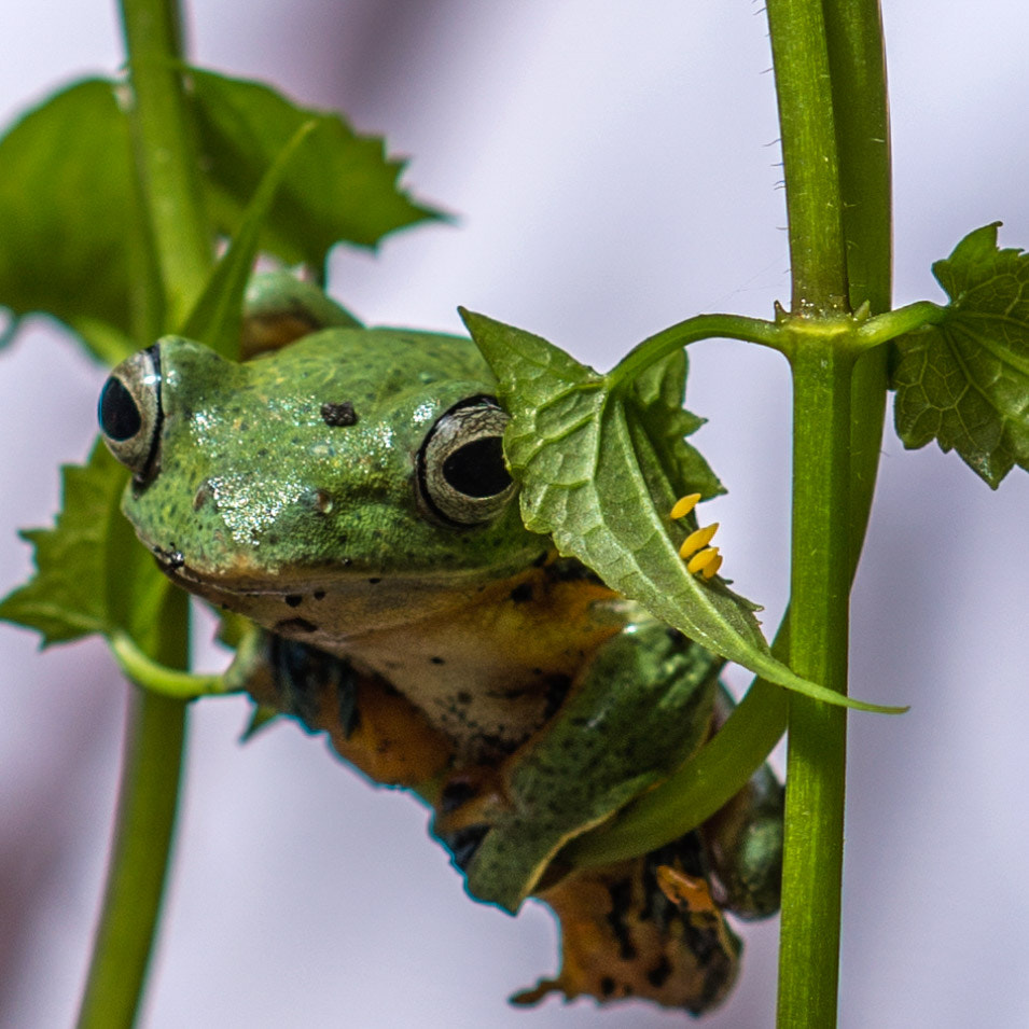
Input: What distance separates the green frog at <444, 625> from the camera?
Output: Approximately 12.0 centimetres.
